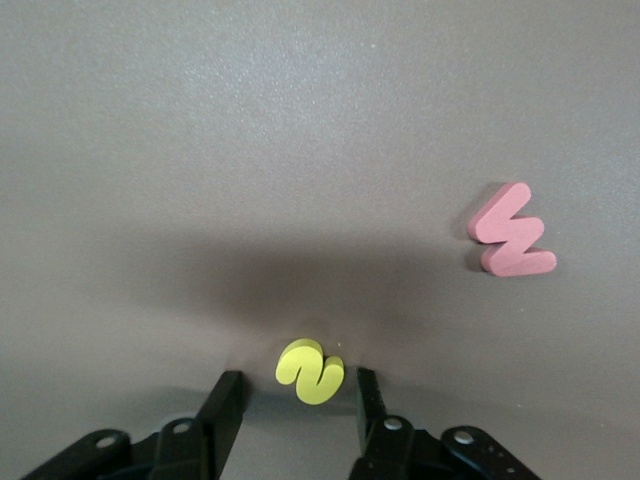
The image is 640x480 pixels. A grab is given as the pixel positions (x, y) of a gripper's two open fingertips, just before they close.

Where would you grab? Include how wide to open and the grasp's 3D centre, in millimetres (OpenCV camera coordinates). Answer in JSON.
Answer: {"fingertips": [[445, 258], [558, 209]], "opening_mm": 45, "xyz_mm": [67, -4, 144]}

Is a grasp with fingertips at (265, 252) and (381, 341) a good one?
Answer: No

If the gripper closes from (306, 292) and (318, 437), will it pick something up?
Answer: Yes

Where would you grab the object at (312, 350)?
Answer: [[249, 367], [369, 368]]

